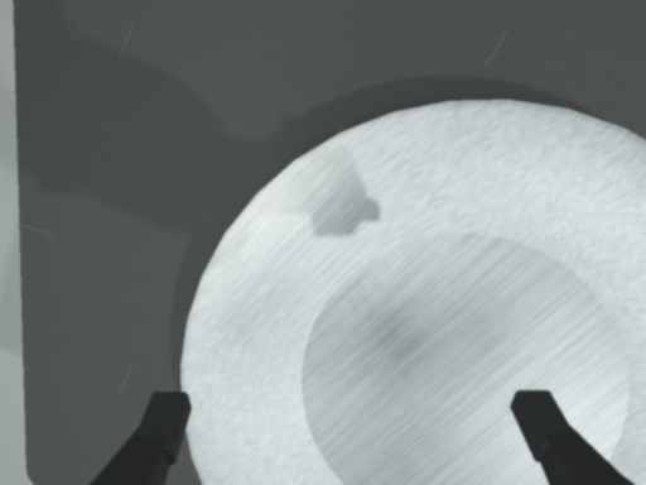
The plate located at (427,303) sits 19.2 cm from the camera.
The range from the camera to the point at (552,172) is 17.0 cm.
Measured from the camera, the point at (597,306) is 18.3 cm away.
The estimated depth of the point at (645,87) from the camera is 17.5 cm.
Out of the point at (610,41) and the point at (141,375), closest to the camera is the point at (610,41).
